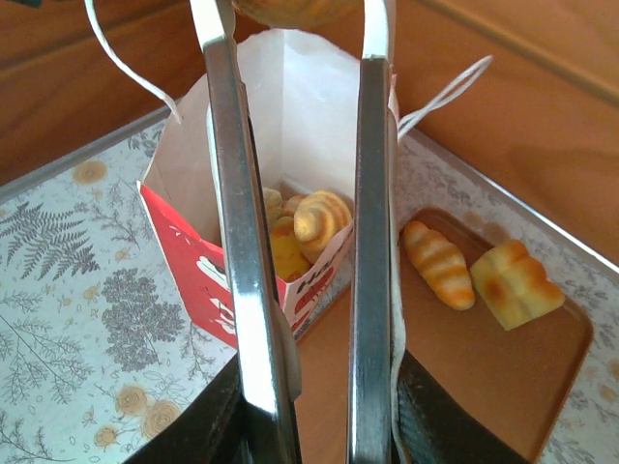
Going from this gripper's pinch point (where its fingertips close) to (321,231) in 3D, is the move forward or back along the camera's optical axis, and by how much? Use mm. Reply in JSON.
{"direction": "forward", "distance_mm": 243}

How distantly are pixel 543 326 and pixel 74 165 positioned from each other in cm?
68.2

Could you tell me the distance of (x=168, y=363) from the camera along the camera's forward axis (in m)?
0.42

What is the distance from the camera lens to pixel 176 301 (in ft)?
1.50

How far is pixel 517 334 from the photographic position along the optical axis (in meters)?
0.47

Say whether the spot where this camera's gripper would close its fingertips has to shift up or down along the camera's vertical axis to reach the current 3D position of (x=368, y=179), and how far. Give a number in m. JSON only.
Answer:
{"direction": "up", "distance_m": 0.044}

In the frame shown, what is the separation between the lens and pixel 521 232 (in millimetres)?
556

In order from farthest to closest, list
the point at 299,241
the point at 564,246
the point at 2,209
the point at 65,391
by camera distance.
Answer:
the point at 564,246 → the point at 2,209 → the point at 65,391 → the point at 299,241

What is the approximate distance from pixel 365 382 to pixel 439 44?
610mm

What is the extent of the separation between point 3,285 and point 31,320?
0.06 metres

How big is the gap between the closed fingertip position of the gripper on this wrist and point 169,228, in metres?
0.18

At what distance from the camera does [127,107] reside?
629 millimetres

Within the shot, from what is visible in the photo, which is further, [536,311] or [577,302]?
[577,302]

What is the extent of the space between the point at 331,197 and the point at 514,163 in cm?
35.9

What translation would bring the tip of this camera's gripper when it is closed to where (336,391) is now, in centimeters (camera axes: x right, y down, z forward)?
(2.6, 14.0, 31.8)

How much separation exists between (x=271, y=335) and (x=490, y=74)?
587 mm

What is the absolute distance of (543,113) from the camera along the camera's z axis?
20.30 inches

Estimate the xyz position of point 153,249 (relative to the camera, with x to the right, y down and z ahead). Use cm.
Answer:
(-20.6, 1.9, 49.0)

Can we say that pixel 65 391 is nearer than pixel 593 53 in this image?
Yes

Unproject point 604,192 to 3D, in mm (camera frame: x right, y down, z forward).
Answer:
(408, -59, 517)

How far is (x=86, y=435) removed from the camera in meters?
0.38

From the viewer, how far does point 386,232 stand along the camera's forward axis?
79mm

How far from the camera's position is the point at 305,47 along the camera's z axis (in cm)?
32.5

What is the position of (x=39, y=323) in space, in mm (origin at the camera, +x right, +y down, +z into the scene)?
(-313, 101, 429)

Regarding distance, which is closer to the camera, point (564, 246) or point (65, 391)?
point (65, 391)

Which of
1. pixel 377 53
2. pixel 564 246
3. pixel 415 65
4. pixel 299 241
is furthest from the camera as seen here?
pixel 415 65

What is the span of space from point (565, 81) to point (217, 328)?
1.717 feet
